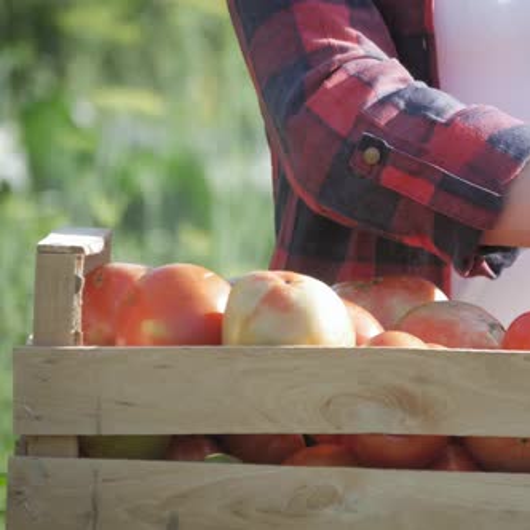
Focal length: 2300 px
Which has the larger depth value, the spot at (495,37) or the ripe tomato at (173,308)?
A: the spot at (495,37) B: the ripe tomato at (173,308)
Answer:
A
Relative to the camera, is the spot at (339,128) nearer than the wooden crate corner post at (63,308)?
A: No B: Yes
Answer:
A
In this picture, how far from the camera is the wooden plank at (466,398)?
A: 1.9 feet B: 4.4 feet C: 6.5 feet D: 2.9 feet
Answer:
B
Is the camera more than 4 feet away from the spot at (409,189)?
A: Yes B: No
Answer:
A
